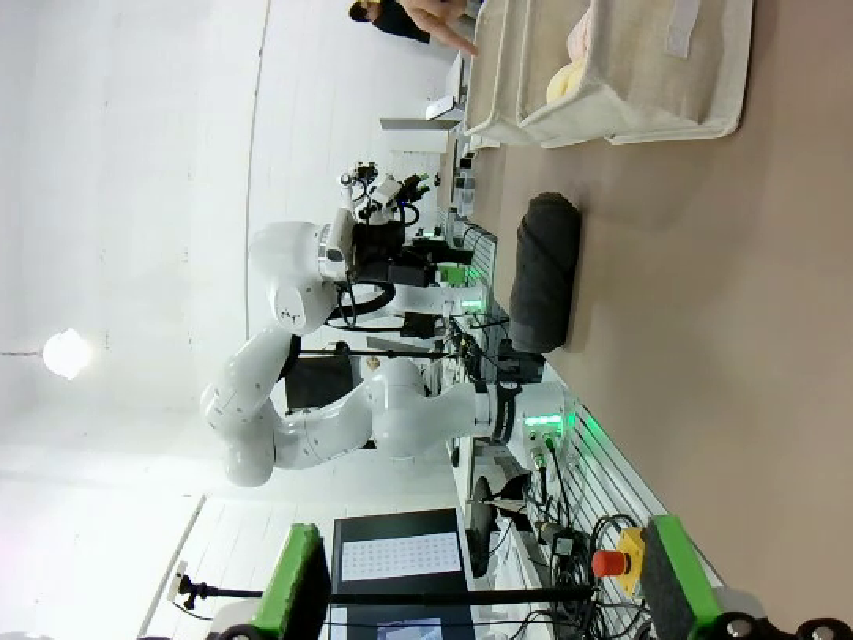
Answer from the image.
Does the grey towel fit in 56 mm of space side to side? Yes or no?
no
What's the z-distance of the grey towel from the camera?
733 mm
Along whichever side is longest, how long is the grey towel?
214 mm
